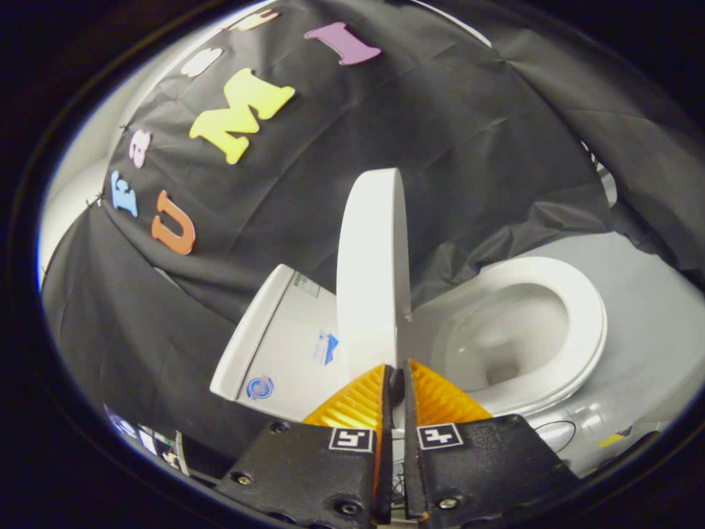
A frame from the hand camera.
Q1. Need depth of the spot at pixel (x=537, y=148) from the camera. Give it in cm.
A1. ~54.1 cm

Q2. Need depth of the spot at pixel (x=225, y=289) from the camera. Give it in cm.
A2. ~119.8 cm

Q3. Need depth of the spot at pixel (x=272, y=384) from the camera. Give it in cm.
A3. ~34.4 cm

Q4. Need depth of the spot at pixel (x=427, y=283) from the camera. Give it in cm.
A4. ~116.6 cm

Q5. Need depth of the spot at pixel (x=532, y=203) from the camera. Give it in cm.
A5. ~74.8 cm

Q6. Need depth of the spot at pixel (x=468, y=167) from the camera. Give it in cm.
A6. ~76.6 cm

